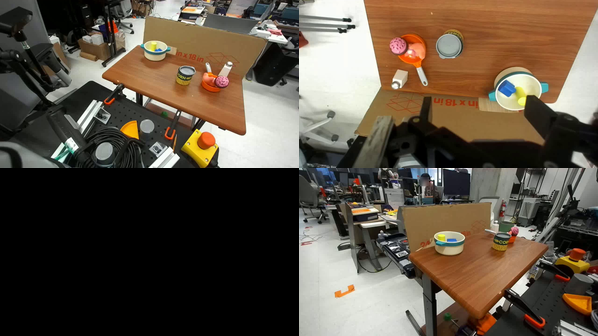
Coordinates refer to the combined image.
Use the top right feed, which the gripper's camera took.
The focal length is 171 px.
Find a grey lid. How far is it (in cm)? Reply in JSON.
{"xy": [448, 45], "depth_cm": 44.6}
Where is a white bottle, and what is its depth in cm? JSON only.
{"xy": [402, 76], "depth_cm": 53.1}
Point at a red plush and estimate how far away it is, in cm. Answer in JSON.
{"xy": [420, 49], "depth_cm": 47.1}
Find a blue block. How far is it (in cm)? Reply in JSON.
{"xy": [506, 88], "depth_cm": 50.5}
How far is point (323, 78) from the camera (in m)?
1.566
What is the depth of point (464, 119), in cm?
55.8
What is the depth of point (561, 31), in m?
0.449
